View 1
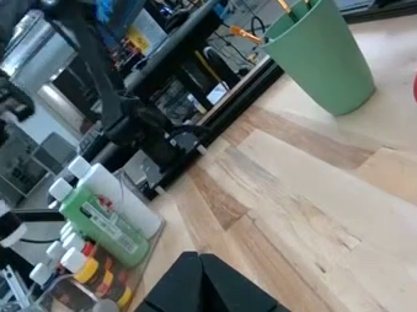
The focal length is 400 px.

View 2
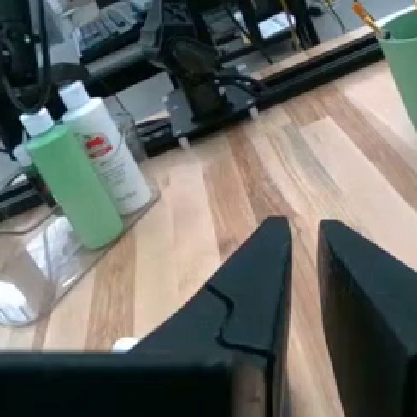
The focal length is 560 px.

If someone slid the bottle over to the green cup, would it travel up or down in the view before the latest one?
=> up
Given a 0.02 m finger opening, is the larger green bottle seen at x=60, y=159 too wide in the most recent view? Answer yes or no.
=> Yes.
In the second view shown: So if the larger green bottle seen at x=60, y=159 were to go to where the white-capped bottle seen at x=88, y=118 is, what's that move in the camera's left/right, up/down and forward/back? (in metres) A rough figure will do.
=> right by 0.02; up by 0.04; forward by 0.03
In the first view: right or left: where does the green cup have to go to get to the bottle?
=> left
